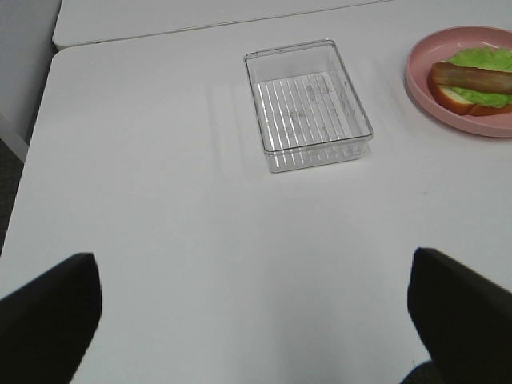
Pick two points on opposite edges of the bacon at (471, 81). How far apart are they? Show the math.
Actual size ~ 3.1 cm
Opposite edges: (470, 89), (473, 67)
Apparent size = sqrt((473 - 470)**2 + (89 - 67)**2) = 22 px
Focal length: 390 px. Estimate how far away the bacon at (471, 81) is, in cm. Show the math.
Depth = focal length * actual size / apparent size = 390 * 3.1 / 22 = 55.0 cm
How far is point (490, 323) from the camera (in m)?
0.085
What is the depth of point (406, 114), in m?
0.545
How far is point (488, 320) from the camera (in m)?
0.086
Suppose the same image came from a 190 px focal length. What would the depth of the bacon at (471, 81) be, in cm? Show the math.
Depth = focal length * actual size / apparent size = 190 * 3.1 / 22 = 26.8 cm
